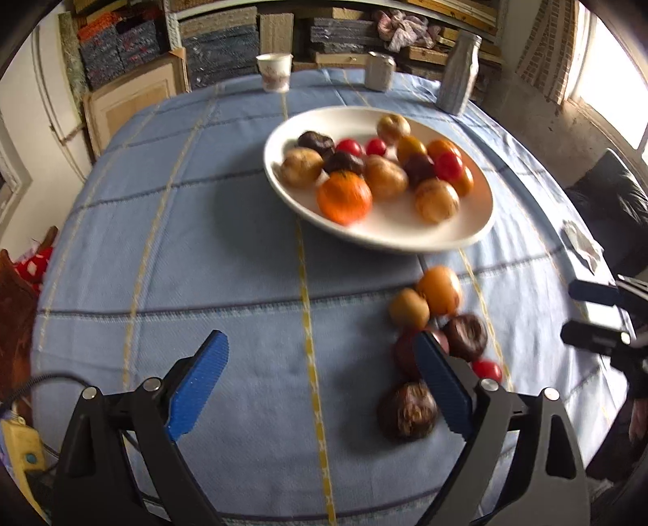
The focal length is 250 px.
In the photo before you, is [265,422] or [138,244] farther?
[138,244]

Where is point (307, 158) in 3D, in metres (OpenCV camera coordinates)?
(-0.012, -0.101, 0.215)

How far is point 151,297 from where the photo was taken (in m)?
0.183

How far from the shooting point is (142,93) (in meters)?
0.771

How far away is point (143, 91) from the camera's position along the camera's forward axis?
76.4 centimetres

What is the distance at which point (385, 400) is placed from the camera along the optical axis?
14.0 cm

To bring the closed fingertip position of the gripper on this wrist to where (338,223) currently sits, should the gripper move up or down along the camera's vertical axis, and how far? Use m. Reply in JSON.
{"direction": "up", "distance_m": 0.070}

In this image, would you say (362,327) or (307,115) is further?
(307,115)

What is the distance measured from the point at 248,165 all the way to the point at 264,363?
0.751ft

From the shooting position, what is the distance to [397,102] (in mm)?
417

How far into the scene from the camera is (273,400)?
0.489 feet

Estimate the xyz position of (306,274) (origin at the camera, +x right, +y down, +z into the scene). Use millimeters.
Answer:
(-11, 6, 202)

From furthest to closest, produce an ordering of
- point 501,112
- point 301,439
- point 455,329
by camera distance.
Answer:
point 501,112
point 455,329
point 301,439

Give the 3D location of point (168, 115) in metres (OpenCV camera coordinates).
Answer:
(-0.326, -0.324, 0.386)

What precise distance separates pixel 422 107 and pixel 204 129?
431mm

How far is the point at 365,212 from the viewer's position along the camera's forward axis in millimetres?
199

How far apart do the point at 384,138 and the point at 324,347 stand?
26.3 cm

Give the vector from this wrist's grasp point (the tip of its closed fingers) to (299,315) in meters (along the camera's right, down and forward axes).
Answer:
(-0.015, 0.002, 0.053)

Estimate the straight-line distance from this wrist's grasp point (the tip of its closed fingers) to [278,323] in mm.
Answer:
58

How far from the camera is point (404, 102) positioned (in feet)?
1.384

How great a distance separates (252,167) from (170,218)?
4.47 inches

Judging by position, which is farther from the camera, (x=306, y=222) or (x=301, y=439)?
(x=306, y=222)

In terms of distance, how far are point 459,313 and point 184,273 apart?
9.48 inches

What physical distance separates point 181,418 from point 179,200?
251 millimetres

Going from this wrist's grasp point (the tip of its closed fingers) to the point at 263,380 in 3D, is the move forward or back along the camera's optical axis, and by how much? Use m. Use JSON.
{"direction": "forward", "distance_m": 0.026}

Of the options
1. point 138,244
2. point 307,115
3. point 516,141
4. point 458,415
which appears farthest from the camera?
point 516,141

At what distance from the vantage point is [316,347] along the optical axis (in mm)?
171
